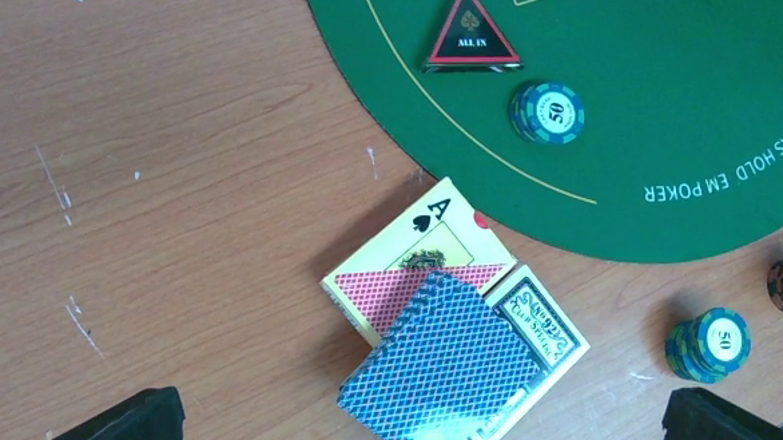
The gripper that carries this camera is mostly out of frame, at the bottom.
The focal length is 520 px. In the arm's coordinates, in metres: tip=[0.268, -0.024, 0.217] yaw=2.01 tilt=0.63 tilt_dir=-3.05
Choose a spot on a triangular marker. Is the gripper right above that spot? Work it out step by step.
Triangular marker: at (471, 42)
Spot straight below the gripper: (336, 348)
Gap right in the picture ≈ 0.078 m
Gap up in the picture ≈ 0.188 m
Picture right, in the arm's axes = (cos(yaw), sin(yaw)) = (cos(2.01), sin(2.01)) = (-0.425, 0.905)
Picture up, in the arm's axes = (-sin(yaw), cos(yaw)) = (-0.905, -0.425)
Move = gap right · picture right + gap up · picture up = 0.078 · (-0.425, 0.905) + 0.188 · (-0.905, -0.425) = (-0.203, -0.009) m
Target = tip + move = (0.268, -0.024) + (-0.203, -0.009) = (0.065, -0.033) m
Distance to move = √((-0.203)² + (-0.009)²) = 0.203 m
Lined up (within 0.02 m)? 0.203 ≥ 0.02, so no
